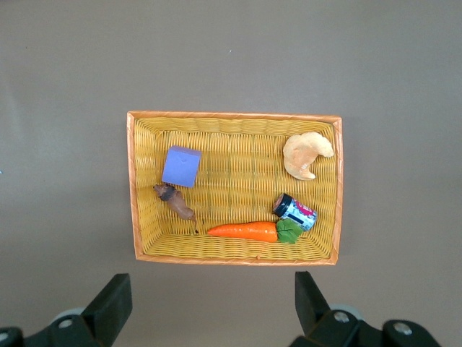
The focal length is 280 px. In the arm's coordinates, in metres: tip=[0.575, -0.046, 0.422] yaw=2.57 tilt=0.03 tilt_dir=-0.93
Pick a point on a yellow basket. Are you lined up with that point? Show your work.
Yellow basket: at (241, 178)
Going straight down, the gripper lands at: (231, 182)
Error right in the image ≈ 0.021 m
Error up in the image ≈ 0.006 m
Image right, in the arm's axes = (cos(yaw), sin(yaw)) = (cos(2.57), sin(2.57)) = (-0.841, 0.541)
Image up, in the arm's axes = (-sin(yaw), cos(yaw)) = (-0.541, -0.841)
Move = error right × image right + error up × image up = 0.021 × (-0.841, 0.541) + 0.006 × (-0.541, -0.841) = (-0.021, 0.006) m
Goal = tip + move = (0.575, -0.046) + (-0.021, 0.006) = (0.554, -0.040) m
Length of the move = √((-0.021)² + 0.006²) = 0.022 m
Lined up (within 0.02 m)? 0.022 ≥ 0.02, so no
